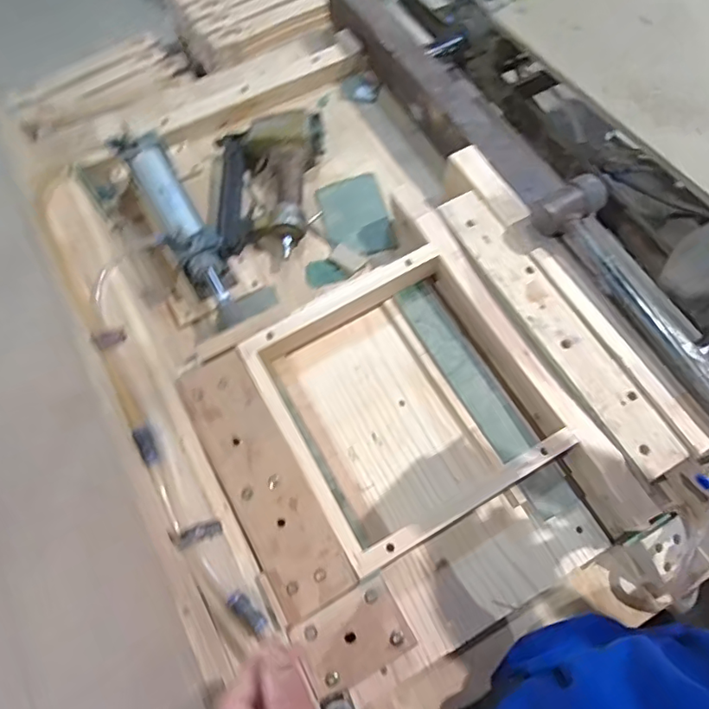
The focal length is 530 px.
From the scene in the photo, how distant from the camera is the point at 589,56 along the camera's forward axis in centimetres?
71.8

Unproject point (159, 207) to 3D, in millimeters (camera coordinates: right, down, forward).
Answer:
(-258, -195, 699)

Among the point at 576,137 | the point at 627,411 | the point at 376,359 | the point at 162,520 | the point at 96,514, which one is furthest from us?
the point at 576,137

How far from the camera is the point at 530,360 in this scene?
23.74 inches

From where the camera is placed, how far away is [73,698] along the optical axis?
406 millimetres

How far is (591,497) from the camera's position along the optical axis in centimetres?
60.4

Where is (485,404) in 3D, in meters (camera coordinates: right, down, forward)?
(0.155, 0.059, 0.627)

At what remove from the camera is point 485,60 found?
84.8 cm

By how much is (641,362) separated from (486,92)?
54.3cm

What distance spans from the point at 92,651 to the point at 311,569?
0.195m

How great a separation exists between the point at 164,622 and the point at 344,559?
0.558ft

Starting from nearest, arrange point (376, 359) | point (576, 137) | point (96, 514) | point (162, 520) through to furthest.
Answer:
point (96, 514) < point (162, 520) < point (376, 359) < point (576, 137)

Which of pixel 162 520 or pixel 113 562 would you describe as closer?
pixel 113 562

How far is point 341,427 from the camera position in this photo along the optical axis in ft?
2.058

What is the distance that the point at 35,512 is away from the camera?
446mm

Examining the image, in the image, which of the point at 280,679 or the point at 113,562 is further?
the point at 113,562

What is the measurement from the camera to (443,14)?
2.981 ft

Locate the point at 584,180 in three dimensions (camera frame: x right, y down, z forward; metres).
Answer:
(0.272, -0.205, 0.623)

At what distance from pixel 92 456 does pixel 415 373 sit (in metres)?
0.362

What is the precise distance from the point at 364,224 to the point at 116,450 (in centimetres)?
44.9

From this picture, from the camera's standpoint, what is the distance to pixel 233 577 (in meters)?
0.502

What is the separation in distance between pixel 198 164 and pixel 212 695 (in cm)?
69.2

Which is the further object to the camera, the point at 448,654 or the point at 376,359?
the point at 376,359
